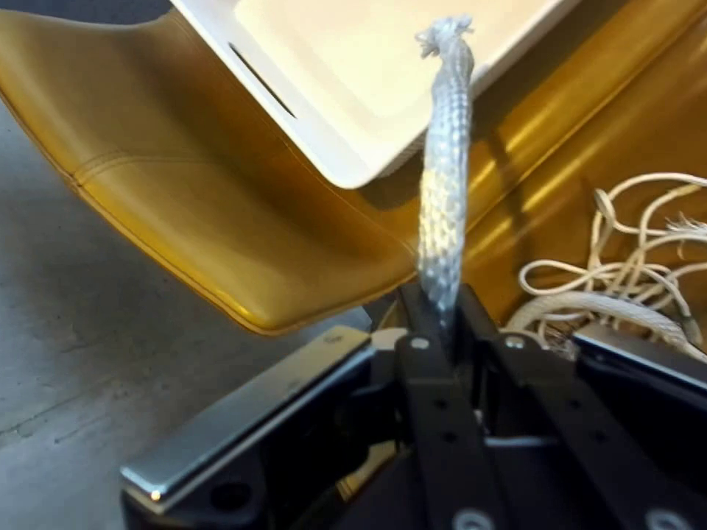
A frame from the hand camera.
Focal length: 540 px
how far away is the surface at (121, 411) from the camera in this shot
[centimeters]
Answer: 50.5 cm
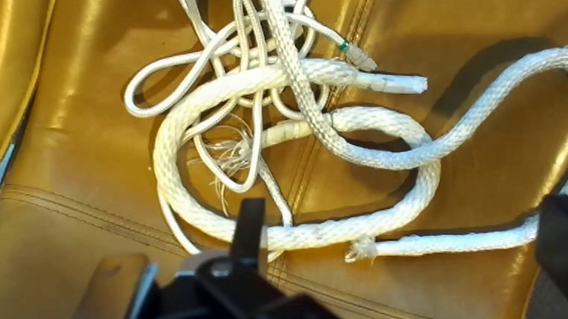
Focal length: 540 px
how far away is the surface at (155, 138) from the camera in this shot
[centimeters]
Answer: 41.9 cm
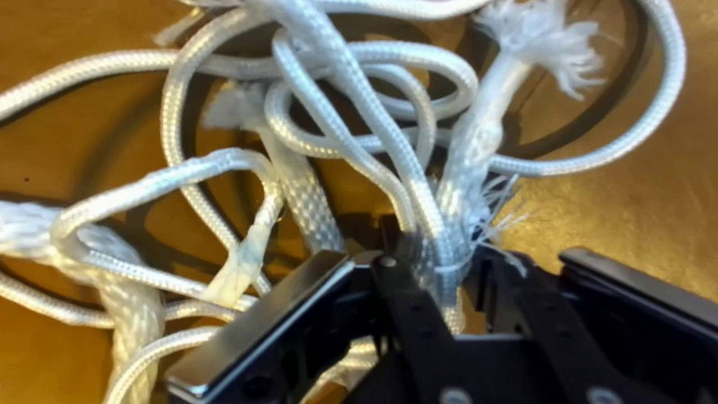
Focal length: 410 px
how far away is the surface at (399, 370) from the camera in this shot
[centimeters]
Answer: 8.6 cm
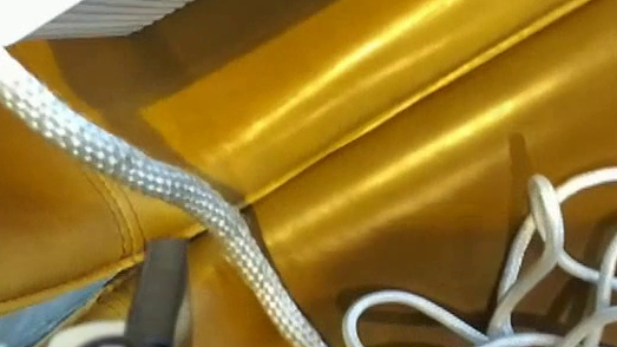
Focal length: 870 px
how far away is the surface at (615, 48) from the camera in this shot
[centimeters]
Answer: 41.0 cm
